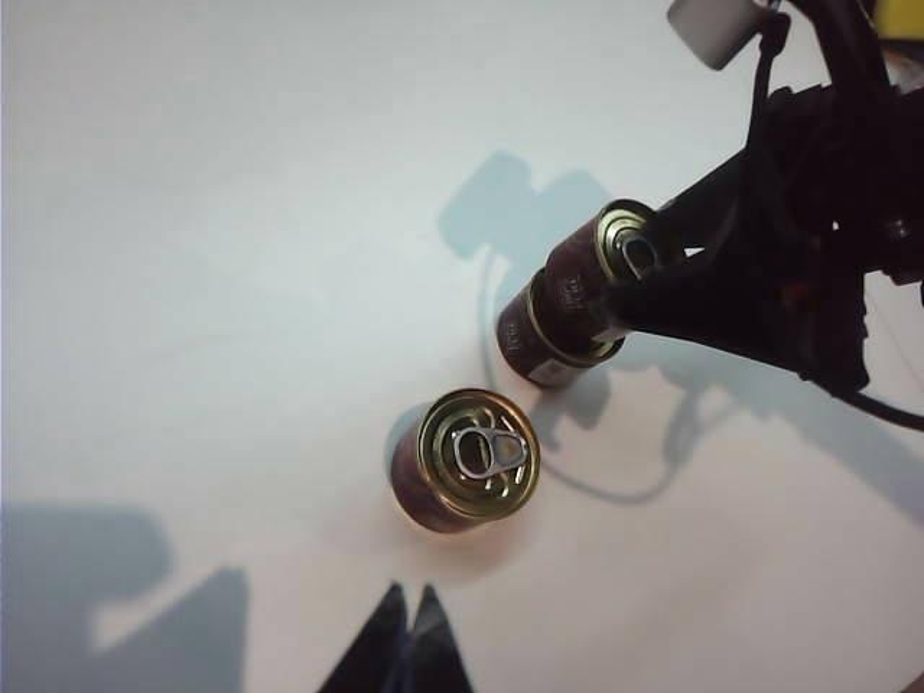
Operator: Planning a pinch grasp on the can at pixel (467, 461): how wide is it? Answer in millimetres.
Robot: 62
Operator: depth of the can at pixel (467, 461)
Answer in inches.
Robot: 10.1
